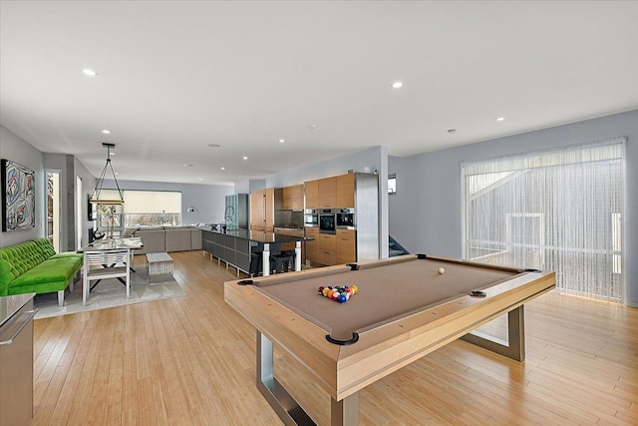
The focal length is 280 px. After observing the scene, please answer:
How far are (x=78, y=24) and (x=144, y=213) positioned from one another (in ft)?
34.8

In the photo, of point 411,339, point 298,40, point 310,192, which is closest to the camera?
point 411,339

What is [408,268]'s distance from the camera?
2.66m

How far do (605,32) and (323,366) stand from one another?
2.91 metres

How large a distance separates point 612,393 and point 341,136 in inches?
162

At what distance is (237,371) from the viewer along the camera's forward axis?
230cm

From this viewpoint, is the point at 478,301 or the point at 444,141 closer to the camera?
the point at 478,301

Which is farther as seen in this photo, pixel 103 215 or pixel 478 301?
pixel 103 215

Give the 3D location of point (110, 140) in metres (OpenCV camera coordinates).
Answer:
(-3.58, -1.25, 4.81)

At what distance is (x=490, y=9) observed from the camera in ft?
5.77

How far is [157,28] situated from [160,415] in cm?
254

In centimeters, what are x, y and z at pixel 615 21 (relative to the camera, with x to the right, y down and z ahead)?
(200, -129, 189)

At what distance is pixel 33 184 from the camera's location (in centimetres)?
489

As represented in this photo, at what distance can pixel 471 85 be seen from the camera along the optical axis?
2.82 metres

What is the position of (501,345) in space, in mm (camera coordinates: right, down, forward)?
(1649, 1195, 2531)

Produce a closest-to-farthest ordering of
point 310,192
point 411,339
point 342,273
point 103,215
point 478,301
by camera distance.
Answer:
point 411,339 < point 478,301 < point 342,273 < point 310,192 < point 103,215

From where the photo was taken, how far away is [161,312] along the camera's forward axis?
3656 mm

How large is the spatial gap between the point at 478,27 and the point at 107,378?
3798 millimetres

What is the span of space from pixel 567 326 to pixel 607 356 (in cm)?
65

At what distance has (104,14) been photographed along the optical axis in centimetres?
174

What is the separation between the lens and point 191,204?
38.7ft

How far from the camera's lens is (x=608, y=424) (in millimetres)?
1703

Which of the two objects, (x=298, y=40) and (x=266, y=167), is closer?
(x=298, y=40)
